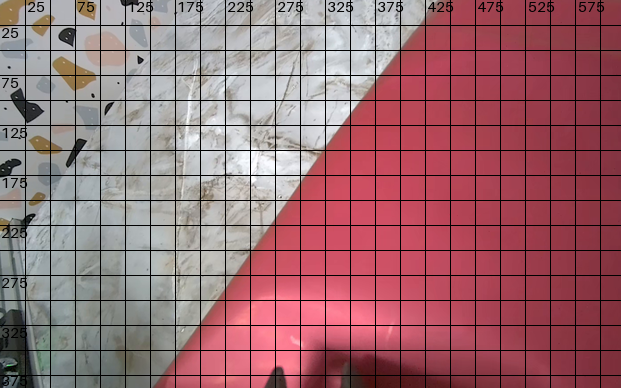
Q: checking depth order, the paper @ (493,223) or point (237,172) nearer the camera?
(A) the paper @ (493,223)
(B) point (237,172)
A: (A) the paper @ (493,223)
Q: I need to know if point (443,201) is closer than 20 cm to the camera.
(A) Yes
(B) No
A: (A) Yes
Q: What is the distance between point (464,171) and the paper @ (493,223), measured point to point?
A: 1.8 cm
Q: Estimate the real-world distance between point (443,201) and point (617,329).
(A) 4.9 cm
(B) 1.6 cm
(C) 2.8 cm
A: (A) 4.9 cm
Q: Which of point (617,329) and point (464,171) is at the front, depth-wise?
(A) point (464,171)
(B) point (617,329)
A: (B) point (617,329)
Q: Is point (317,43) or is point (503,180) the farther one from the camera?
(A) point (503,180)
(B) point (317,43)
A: (B) point (317,43)
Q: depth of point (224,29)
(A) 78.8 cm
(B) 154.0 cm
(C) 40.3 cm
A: (C) 40.3 cm
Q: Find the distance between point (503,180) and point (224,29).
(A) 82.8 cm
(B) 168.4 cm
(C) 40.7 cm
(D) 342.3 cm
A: (C) 40.7 cm
